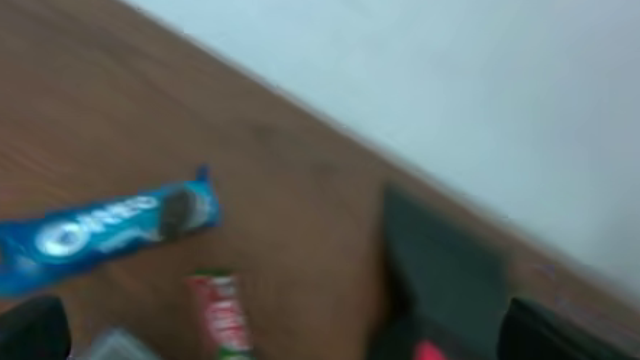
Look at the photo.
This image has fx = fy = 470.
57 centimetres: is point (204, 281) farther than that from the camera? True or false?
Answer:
False.
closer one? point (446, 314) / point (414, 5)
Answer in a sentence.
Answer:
From the camera's viewpoint, the closer of point (446, 314) and point (414, 5) is point (446, 314).
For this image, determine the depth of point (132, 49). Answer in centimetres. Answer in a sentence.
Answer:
The depth of point (132, 49) is 52.5 centimetres.
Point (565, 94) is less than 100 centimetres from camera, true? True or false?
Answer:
True.
